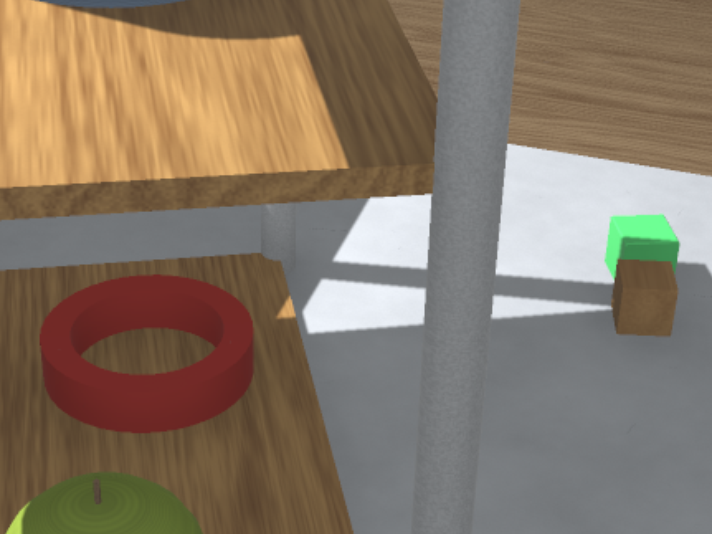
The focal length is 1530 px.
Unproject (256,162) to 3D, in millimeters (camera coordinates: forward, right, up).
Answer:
(423, -27, 28)

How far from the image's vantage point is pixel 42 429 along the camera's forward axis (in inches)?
29.31

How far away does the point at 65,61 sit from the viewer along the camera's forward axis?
18.66 inches

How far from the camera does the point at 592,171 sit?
3.306 feet

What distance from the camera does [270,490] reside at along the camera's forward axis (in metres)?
0.709

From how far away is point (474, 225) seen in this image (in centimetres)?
42.7

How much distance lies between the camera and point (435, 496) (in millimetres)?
479

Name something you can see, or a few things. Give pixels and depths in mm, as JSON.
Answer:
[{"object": "cube", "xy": [645, 298], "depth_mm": 831}]

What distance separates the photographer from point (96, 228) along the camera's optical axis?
3.035 feet

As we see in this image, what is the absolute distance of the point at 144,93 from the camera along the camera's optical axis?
1.500 ft

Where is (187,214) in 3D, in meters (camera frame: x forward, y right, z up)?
(0.944, -0.102, 0.032)
